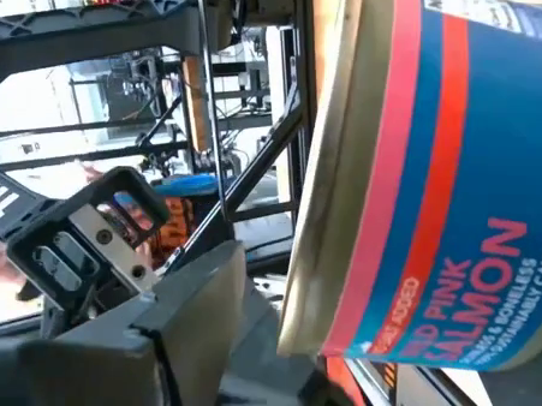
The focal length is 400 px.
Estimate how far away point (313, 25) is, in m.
0.481
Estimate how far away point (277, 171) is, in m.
0.609
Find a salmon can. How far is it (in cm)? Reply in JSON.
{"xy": [463, 196], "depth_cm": 5.7}
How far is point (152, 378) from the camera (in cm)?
5.6
